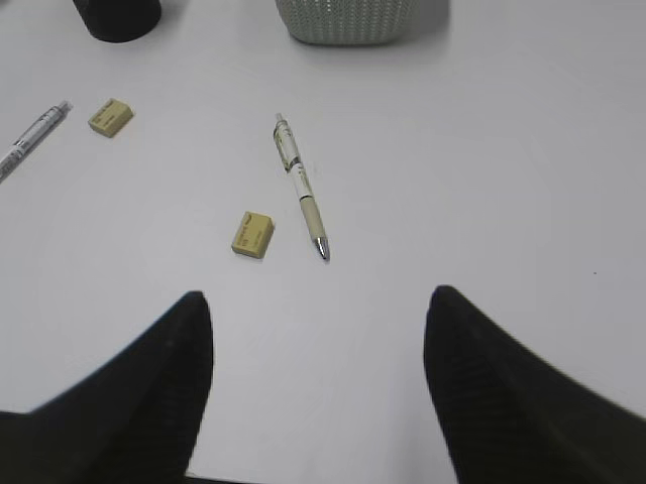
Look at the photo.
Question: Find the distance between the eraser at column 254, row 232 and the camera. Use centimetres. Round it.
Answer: Maybe 37 cm.

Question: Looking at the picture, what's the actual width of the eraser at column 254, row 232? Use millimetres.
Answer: roughly 24 mm

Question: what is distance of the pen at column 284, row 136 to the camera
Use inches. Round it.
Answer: Close to 17 in.

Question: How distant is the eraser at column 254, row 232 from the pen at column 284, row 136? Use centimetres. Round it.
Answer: The distance is about 10 cm.

